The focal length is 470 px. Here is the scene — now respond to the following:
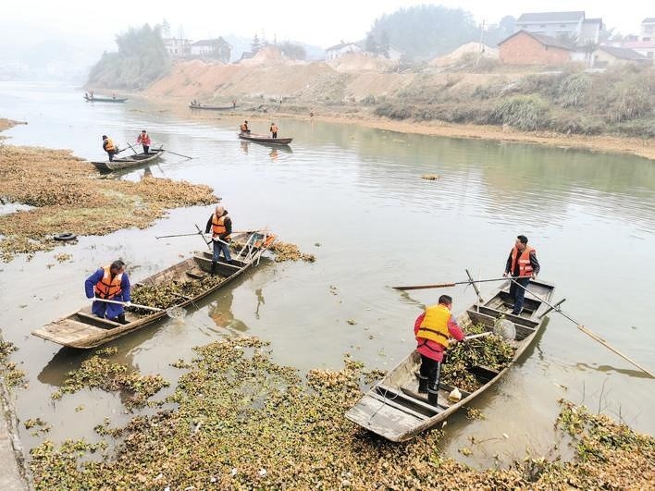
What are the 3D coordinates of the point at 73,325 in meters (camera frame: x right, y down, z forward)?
(-5.70, 1.81, 10.57)

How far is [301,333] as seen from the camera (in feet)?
40.1

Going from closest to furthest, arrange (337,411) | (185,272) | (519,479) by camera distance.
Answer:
1. (519,479)
2. (337,411)
3. (185,272)

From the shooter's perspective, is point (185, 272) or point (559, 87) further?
point (559, 87)

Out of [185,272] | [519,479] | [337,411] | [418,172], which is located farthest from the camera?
[418,172]

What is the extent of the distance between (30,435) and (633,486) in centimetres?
995

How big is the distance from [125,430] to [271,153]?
3175 centimetres

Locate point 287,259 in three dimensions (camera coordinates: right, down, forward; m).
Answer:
(-1.44, 0.50, 16.84)

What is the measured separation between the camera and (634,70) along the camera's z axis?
184 ft

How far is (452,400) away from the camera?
9062mm

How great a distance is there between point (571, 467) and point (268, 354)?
6419 mm

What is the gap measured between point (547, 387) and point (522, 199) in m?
18.7

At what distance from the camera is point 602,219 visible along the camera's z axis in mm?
23562

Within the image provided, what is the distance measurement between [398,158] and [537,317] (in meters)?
27.0

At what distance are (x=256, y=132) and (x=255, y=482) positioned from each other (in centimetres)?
4922

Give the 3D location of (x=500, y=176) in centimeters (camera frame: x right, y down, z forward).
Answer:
(1201, -483, 3278)

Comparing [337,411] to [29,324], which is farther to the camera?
[29,324]

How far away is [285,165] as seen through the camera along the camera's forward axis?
3353 centimetres

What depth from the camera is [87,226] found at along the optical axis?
18594 mm

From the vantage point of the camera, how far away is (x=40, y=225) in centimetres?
1820

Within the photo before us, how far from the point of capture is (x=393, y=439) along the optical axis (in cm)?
746

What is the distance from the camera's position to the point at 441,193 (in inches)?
1068
